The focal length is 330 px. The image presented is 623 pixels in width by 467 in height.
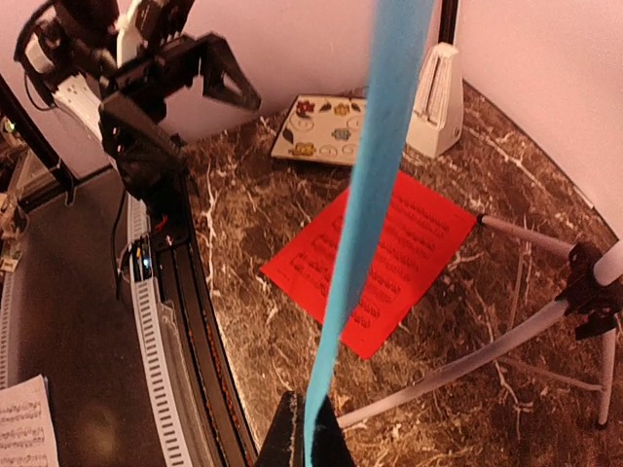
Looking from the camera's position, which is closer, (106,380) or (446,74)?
(106,380)

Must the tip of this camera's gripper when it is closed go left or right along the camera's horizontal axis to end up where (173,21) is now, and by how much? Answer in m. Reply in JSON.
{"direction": "left", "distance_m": 0.100}

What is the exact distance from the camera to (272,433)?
0.07 m

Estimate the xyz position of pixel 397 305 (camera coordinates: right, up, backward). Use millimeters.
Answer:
(130, -98, -439)

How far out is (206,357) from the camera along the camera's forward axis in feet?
1.41

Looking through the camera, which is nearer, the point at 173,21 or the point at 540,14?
the point at 173,21

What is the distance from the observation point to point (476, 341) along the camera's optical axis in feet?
1.30

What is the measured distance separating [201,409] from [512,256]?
50.8 cm

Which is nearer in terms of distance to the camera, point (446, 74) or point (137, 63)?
point (137, 63)

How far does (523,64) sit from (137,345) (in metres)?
0.90

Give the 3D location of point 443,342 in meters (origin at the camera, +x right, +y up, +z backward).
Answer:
(0.188, -0.145, -0.403)

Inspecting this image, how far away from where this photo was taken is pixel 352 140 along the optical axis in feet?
2.02

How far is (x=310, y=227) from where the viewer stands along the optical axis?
20.77 inches

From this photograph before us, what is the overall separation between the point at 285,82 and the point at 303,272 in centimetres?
45.6

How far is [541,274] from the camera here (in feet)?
1.41

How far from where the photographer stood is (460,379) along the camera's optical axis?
37.2 cm

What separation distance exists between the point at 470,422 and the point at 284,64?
737mm

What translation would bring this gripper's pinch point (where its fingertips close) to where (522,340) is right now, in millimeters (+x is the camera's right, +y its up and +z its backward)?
(167, -29, -115)

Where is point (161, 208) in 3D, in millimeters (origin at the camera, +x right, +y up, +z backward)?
(-251, 45, -555)

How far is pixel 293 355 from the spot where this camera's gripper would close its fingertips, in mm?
344

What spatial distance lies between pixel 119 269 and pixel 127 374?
188mm

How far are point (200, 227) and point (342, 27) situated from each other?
52.6 cm

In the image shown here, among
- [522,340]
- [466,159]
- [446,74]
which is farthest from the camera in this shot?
[466,159]

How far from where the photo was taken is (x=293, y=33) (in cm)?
61.8

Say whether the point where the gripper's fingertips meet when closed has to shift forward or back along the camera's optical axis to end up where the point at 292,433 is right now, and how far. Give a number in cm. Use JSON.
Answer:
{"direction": "back", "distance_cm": 2.5}

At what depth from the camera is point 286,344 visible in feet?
1.41

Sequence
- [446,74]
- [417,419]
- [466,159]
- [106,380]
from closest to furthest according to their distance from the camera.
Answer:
[417,419] → [106,380] → [446,74] → [466,159]
